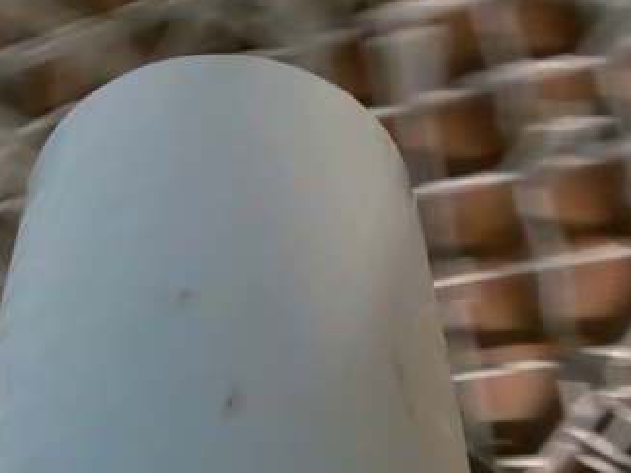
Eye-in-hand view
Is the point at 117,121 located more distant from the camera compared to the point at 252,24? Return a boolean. False
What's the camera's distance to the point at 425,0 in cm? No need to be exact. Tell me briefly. 26 cm, roughly.
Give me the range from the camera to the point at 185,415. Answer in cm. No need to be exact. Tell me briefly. Maybe 6 cm.
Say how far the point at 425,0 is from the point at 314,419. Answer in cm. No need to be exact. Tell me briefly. Roughly 23 cm in a straight line.
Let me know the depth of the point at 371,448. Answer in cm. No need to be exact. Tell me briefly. It's roughly 7 cm from the lens.
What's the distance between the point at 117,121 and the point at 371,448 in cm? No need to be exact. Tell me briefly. ~5 cm
